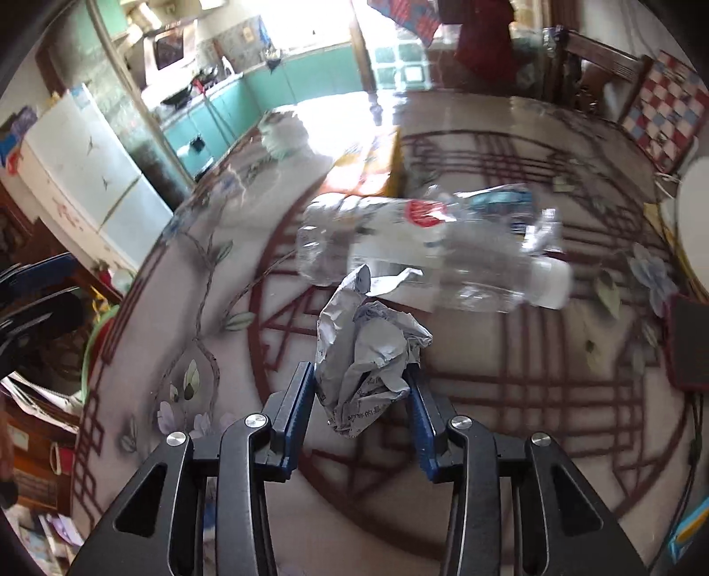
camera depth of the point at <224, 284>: 0.23m.
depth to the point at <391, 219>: 0.15m.
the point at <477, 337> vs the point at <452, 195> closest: The point at <477, 337>.
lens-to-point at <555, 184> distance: 0.21m.
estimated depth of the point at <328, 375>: 0.11m.
